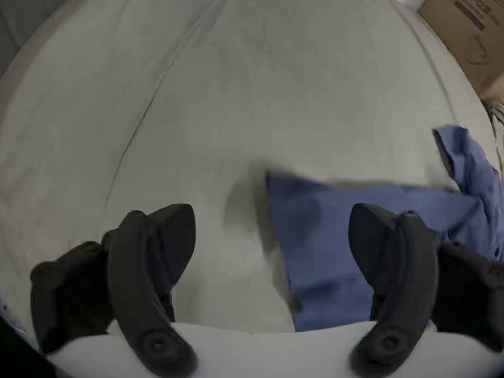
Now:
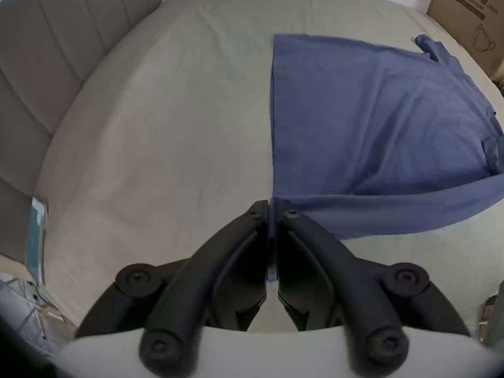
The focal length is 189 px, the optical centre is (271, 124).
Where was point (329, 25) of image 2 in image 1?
out of view
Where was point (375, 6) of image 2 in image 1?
out of view
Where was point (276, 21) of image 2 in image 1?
out of view
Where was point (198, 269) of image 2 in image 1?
on the gripper
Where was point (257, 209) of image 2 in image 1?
on the gripper
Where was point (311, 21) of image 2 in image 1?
out of view
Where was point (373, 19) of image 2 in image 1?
out of view
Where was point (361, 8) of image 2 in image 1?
out of view
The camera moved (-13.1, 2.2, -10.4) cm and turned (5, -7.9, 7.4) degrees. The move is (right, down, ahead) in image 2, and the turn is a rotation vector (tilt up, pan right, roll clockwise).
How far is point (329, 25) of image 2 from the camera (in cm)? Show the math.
Match in image 1: out of view, so can't triangulate
Depth ≈ 45.9 cm
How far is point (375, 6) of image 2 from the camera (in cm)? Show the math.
Match in image 1: out of view, so can't triangulate
Depth ≈ 63.1 cm
